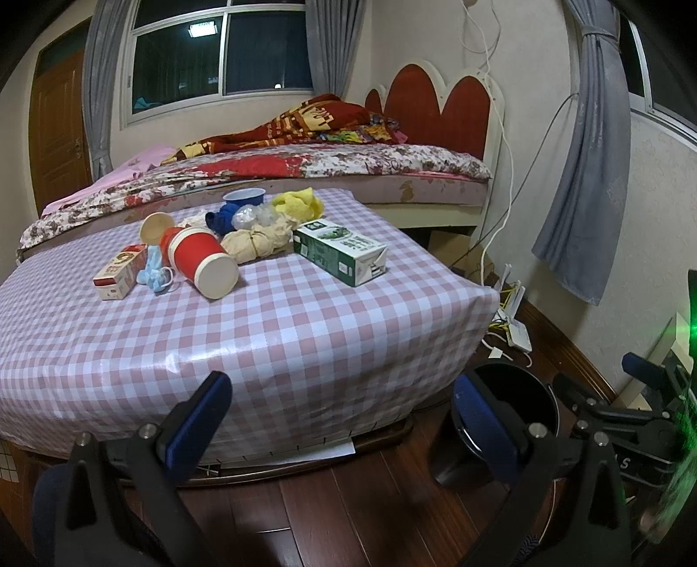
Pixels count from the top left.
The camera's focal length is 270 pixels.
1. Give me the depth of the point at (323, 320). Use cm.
25.6
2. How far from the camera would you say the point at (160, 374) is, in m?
0.202
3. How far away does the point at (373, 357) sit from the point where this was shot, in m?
0.270
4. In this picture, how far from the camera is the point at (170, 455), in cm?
6.0
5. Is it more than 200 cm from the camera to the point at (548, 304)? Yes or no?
No.
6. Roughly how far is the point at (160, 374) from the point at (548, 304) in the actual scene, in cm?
116.7
